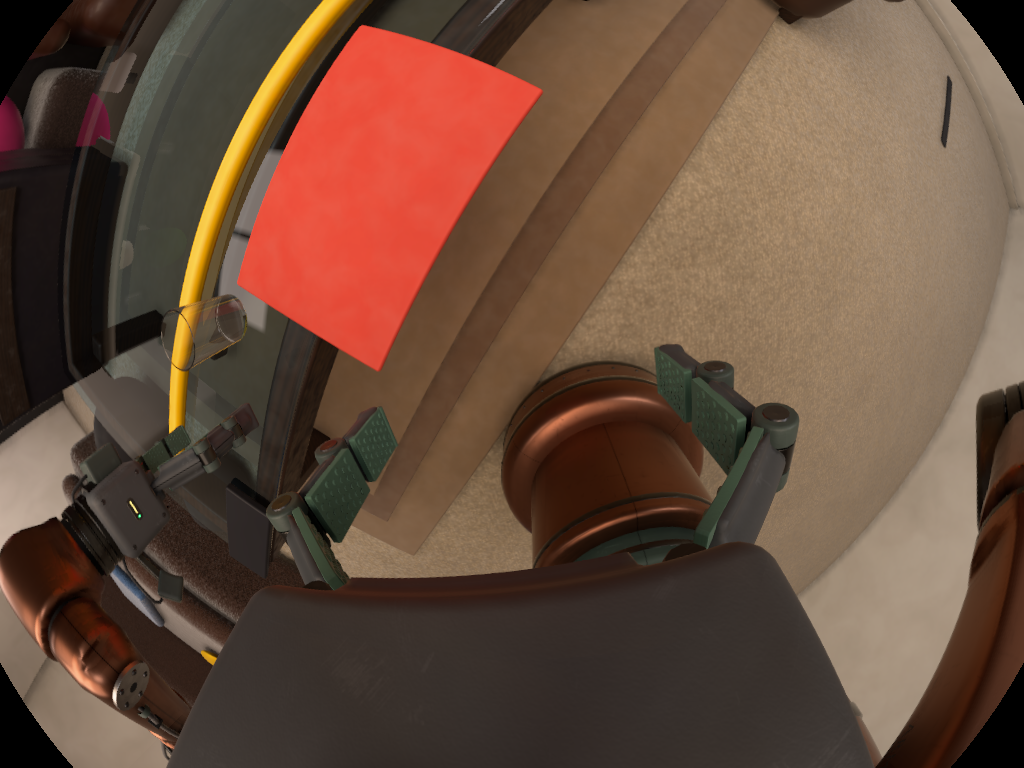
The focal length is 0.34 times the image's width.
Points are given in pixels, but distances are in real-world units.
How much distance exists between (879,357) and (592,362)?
1210 mm

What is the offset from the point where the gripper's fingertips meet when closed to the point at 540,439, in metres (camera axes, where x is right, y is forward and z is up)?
(0.057, 0.562, -0.109)

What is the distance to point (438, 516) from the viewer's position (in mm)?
1067

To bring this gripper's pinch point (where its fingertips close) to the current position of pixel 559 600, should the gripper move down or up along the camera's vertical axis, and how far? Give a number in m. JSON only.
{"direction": "down", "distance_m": 0.020}

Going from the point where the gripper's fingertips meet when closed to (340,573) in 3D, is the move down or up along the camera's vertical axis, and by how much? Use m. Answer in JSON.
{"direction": "down", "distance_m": 0.043}

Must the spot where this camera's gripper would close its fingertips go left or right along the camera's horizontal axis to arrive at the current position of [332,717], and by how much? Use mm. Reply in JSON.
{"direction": "left", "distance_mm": 25}

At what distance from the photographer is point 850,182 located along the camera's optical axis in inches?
23.44

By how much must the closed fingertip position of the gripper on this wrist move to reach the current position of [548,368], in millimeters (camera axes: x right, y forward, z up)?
(89, 707, 46)

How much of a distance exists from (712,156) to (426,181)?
0.763m

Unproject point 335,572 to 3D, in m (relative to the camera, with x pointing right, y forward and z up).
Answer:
(-0.045, 0.073, -0.048)

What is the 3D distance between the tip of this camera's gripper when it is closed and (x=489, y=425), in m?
0.765

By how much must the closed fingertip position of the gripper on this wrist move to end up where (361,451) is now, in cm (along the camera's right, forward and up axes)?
(-7.1, -2.4, -2.3)

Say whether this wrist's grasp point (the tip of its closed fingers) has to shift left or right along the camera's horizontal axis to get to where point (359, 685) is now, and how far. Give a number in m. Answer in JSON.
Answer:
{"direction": "left", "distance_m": 0.022}

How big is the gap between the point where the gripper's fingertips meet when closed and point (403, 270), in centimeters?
24.2

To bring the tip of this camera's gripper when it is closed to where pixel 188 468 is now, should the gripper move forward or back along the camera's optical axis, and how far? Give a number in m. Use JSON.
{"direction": "forward", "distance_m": 0.020}

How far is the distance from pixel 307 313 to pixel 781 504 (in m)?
1.612

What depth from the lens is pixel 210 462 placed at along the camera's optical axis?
203 mm

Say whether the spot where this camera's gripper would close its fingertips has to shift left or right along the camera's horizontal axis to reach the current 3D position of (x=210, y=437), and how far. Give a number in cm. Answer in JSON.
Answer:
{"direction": "left", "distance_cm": 25.4}

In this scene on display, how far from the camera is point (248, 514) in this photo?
0.497 metres

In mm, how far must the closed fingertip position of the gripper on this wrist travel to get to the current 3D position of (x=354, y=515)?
92
